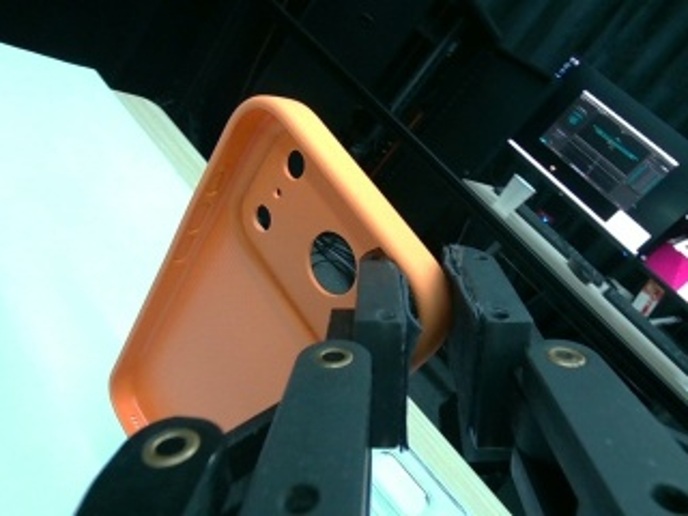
what depth is the point at (383,145) at
a. 2.1 meters
b. 1.0 meters
c. 0.4 meters
d. 4.6 meters
a
Order the point at (583,50) and the point at (557,155) by distance to the camera: which is closest?
a. the point at (583,50)
b. the point at (557,155)
b
Depth estimate for the point at (484,231), please.
a. 1.8 meters
b. 0.9 meters
c. 3.6 meters
d. 0.4 meters
a
Please tell me whether the point at (570,353) or the point at (631,325) is farther from the camera.
a. the point at (570,353)
b. the point at (631,325)
b
From the camera, how far is the point at (476,89)?
a. 1.8 meters
b. 13.1 meters
c. 3.4 meters
d. 6.7 meters
a
dist the point at (570,353) to the point at (383,145)?
a. 0.7 meters
b. 1.2 meters
c. 2.1 meters
c
